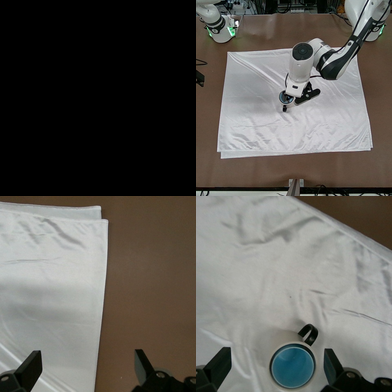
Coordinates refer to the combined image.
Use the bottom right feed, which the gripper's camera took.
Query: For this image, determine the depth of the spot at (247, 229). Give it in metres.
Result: 0.338
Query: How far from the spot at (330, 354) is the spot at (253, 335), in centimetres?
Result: 25.2
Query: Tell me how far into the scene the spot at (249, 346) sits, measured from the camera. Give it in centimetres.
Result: 35.2
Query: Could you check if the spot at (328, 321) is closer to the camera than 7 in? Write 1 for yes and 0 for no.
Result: 0
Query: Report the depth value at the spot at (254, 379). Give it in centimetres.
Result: 35.8
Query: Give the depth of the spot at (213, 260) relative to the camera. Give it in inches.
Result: 13.0
